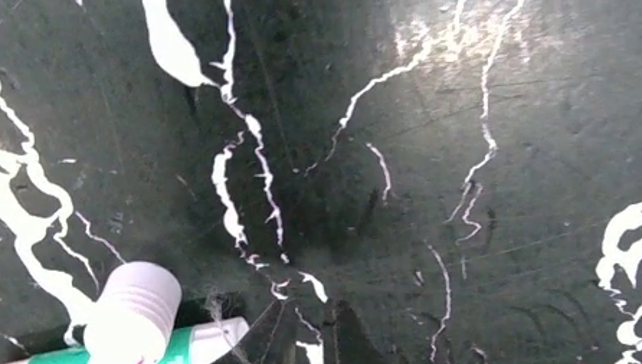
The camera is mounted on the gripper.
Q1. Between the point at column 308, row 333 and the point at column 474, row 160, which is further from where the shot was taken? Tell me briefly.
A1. Looks like the point at column 308, row 333.

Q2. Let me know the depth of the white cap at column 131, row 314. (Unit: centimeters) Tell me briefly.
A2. Its depth is about 15.1 centimetres.

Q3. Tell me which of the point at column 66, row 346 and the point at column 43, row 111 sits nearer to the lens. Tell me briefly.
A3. Closer: the point at column 43, row 111

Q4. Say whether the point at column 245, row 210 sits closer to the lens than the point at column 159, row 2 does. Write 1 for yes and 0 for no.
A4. 0

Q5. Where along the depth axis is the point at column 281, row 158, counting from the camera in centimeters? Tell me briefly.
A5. Somewhere near 15.0 centimetres.

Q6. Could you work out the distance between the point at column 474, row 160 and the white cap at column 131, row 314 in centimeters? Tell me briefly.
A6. ~9.1 centimetres

